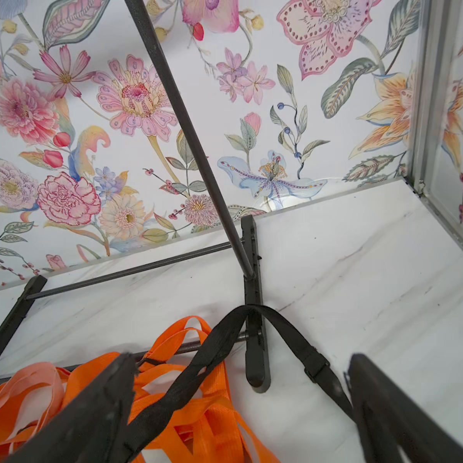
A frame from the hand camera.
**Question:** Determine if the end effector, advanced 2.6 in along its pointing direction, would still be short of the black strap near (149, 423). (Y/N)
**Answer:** Y

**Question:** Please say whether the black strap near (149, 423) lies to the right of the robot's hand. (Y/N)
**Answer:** N

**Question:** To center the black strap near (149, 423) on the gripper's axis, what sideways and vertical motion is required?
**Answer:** 3.8 in to the left, then 8.3 in down

